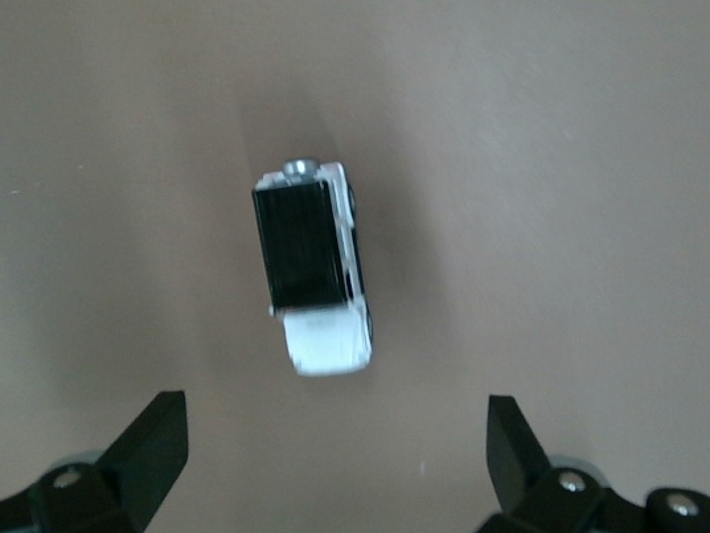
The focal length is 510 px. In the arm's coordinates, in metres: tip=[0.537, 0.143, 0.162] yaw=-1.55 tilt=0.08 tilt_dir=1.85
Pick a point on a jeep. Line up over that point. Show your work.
Jeep: at (314, 286)
Spot straight below the gripper: (377, 279)
Offset right in the picture ≈ -0.026 m
Offset up in the picture ≈ 0.016 m
Picture right, in the arm's axes = (cos(yaw), sin(yaw)) = (cos(-1.55), sin(-1.55)) = (0.021, -1.000)
Picture up, in the arm's axes = (-sin(yaw), cos(yaw)) = (1.000, 0.021)
Move = offset right × picture right + offset up × picture up = -0.026 × (0.021, -1.000) + 0.016 × (1.000, 0.021) = (0.015, 0.026) m
New position = tip + move = (0.537, 0.143) + (0.015, 0.026) = (0.552, 0.169) m
Distance to move = √(0.015² + 0.026²) = 0.030 m
Lined up before the move (within 0.02 m)? 0.030 ≥ 0.02, so no
